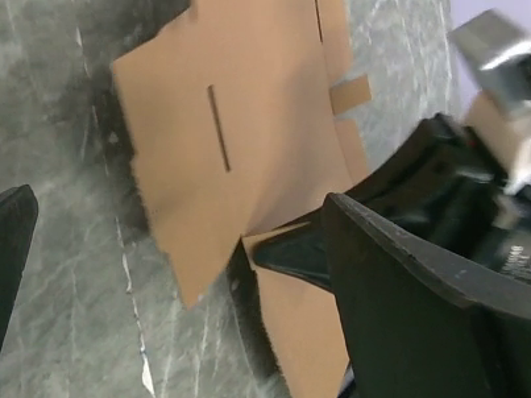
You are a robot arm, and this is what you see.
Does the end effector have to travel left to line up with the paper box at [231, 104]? No
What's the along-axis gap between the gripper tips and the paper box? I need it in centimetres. 11.5 centimeters
